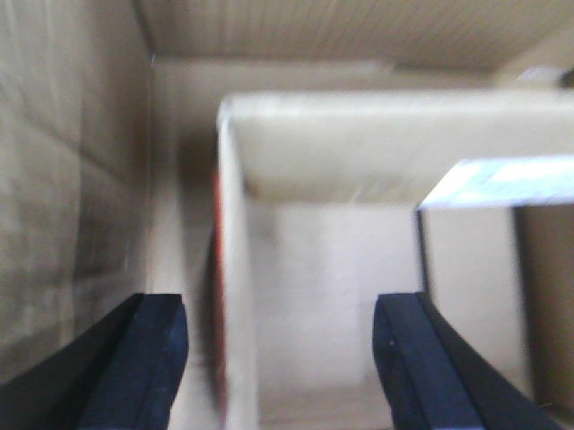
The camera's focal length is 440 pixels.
distance camera the pale open carton located at (360, 142)
Roughly is fine.
The distance between the camera and the pale open carton located at (360, 142) comes out to 7 inches.
Give the depth of the spot at (560, 292) relative to the camera. Roughly is fine.
Measured from the camera, the spot at (560, 292) is 11 inches away.
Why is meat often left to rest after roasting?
So it keeps more of its juices.
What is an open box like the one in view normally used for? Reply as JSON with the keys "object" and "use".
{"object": "open box", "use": "holding and storing things"}
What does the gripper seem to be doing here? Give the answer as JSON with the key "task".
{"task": "reaching toward a box, perhaps to grasp its edge or something in it"}
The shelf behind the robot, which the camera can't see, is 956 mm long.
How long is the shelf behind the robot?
The shelf behind the robot is 956 mm long.
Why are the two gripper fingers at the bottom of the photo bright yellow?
They aren't yellow; they're black.
